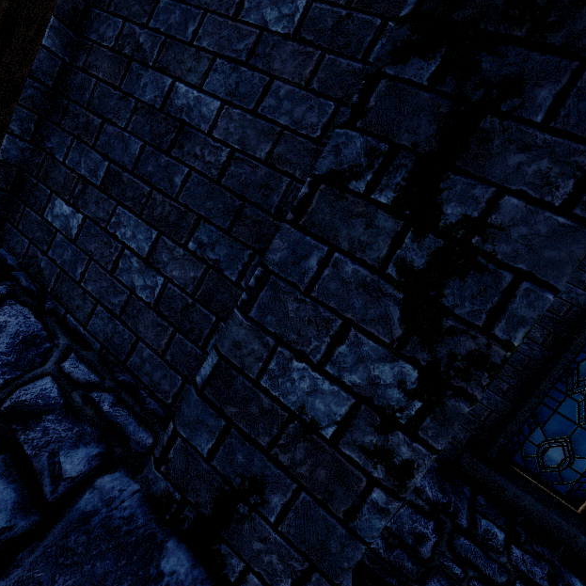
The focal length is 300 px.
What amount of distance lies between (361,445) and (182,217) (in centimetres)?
135

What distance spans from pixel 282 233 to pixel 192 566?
4.21 feet

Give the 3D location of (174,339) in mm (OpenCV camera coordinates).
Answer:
(-621, 242, 1572)

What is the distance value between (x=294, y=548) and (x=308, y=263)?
0.97 metres

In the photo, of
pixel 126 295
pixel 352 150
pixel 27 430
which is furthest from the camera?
pixel 126 295

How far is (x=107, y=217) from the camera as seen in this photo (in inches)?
69.4

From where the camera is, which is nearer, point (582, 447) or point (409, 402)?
point (409, 402)

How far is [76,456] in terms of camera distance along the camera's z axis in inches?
50.3

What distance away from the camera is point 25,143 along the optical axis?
1967 millimetres

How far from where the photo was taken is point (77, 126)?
188 centimetres

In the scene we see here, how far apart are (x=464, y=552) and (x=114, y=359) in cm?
402

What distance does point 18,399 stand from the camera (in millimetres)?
1429

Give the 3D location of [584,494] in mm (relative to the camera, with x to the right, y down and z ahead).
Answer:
(3414, 2358, 3564)

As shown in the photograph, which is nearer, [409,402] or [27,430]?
[409,402]

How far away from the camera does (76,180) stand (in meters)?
1.86

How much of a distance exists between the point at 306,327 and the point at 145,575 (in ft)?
3.51

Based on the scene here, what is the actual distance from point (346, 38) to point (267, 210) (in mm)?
817

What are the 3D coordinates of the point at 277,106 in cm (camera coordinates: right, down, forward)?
(-7, -88, 142)

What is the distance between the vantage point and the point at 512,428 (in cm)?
347

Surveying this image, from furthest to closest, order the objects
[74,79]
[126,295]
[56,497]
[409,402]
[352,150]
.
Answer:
[74,79], [126,295], [56,497], [352,150], [409,402]

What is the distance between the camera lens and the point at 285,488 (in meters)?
1.04

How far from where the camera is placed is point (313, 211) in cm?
104

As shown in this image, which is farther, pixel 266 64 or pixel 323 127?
pixel 266 64
